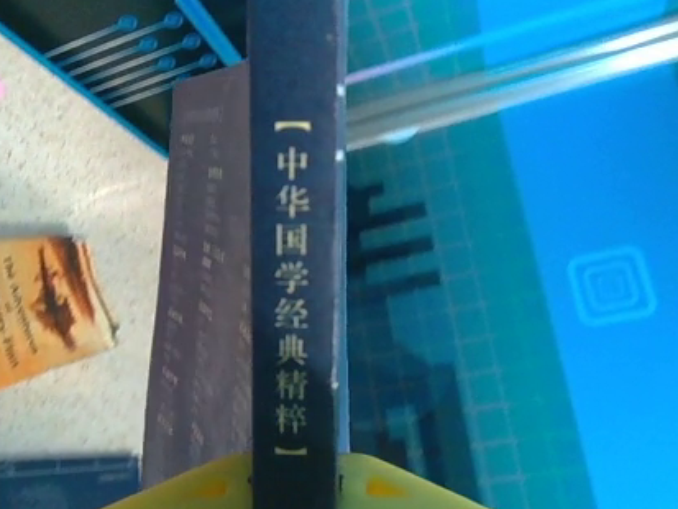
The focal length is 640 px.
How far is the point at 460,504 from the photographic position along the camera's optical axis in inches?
2.96

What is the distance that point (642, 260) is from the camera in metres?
0.700

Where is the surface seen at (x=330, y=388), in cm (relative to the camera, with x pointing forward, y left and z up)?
(6.3, 0.1, -1.3)

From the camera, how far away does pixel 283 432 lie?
63 mm

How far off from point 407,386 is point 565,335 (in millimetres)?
179

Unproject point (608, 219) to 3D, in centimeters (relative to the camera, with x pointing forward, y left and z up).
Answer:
(72.0, -29.2, 3.8)

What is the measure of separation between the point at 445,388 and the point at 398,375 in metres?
0.055

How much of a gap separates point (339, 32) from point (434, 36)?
68.0cm

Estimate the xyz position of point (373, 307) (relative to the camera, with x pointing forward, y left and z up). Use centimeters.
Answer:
(77.0, -4.0, -6.4)

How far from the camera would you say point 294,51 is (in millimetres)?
61

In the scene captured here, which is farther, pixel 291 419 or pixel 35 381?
pixel 35 381

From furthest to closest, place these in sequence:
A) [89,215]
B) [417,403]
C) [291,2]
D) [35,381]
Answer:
[417,403] > [89,215] > [35,381] > [291,2]

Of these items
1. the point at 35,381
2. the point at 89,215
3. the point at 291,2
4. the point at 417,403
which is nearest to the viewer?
the point at 291,2

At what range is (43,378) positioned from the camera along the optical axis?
49.1cm

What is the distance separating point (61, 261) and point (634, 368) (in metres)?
0.567

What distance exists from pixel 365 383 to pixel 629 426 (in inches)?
10.89

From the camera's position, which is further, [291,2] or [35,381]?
[35,381]

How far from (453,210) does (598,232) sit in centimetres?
15.8

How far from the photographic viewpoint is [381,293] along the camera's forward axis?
2.533 feet

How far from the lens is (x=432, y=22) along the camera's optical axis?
0.675m

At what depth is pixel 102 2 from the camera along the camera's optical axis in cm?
55.9

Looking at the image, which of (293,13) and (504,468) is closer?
(293,13)

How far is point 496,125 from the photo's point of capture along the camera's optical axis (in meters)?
0.783
